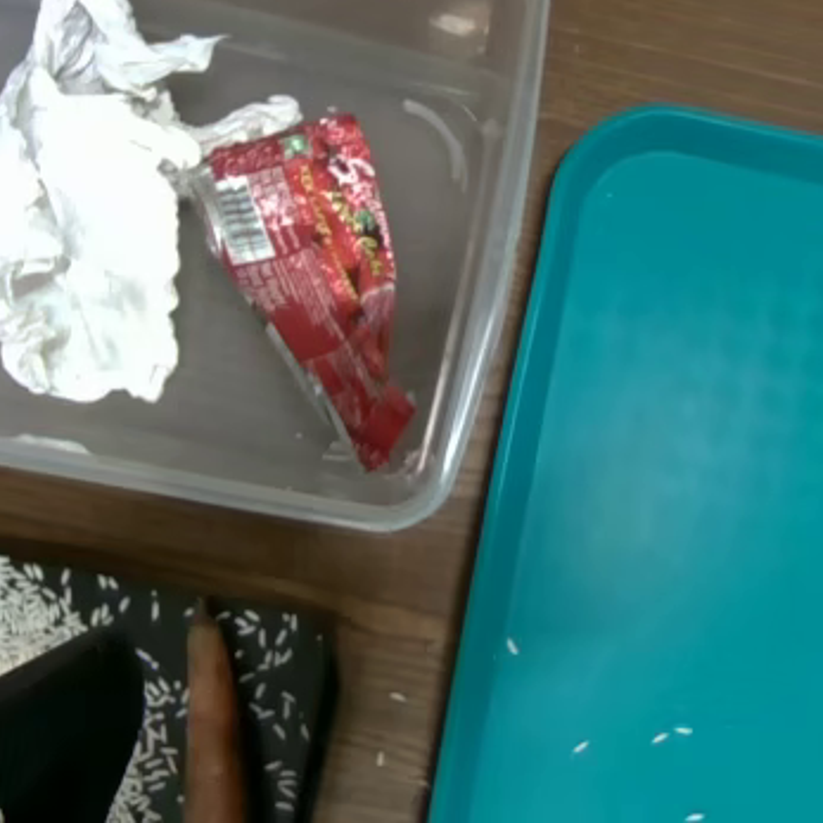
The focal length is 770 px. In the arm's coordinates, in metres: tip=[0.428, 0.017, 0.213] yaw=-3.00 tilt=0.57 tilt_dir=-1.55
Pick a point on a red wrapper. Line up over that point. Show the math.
Red wrapper: at (290, 198)
Going straight down, the gripper lands at: (459, 541)
Error right in the image ~ -0.066 m
Error up in the image ~ 0.130 m
Image right, in the arm's axes = (cos(yaw), sin(yaw)) = (cos(-3.00), sin(-3.00)) = (-0.990, -0.141)
Image up, in the arm's axes = (-sin(yaw), cos(yaw)) = (0.141, -0.990)
Move = error right * image right + error up * image up = -0.066 * (-0.990, -0.141) + 0.130 * (0.141, -0.990) = (0.084, -0.119) m
Target = tip + move = (0.428, 0.017) + (0.084, -0.119) = (0.512, -0.102) m
Length of the move = sqrt(0.084**2 + (-0.119)**2) = 0.146 m
Already lined up (within 0.02 m)? 0.146 >= 0.02, so no
